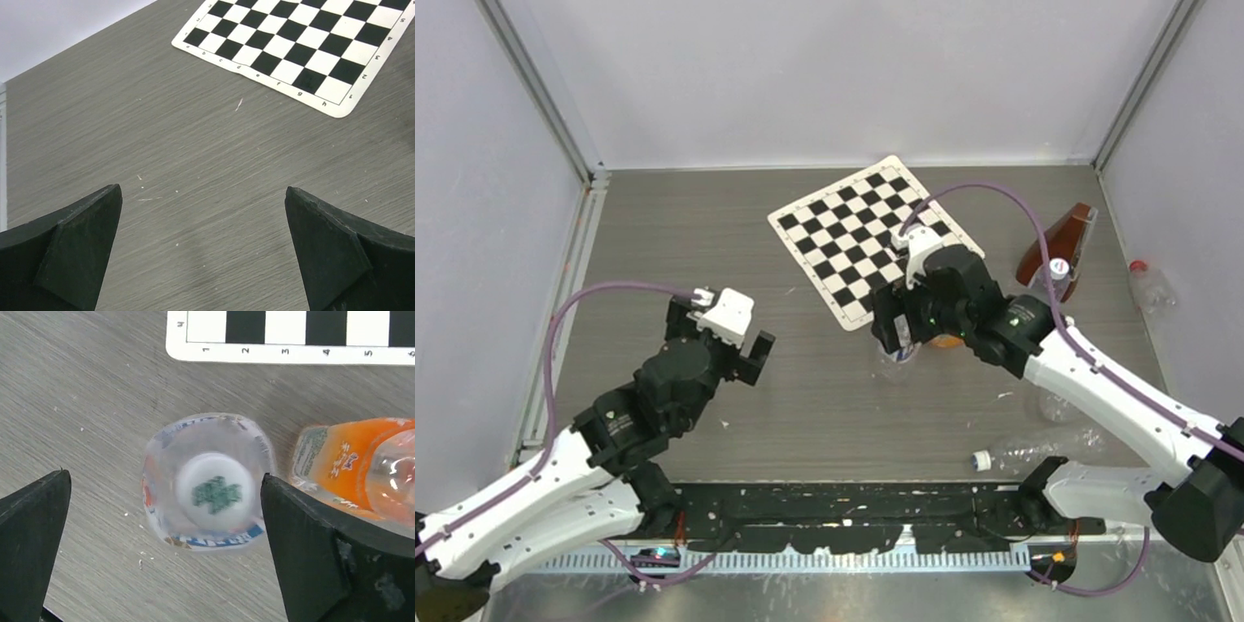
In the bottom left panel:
can u tell if the orange bottle at (379, 461) is left or right of gripper
Format: JSON
=> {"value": "right"}
Would the orange bottle at (379, 461) remain out ahead of the end effector after it moves 2 inches forward? Format: JSON
=> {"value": false}
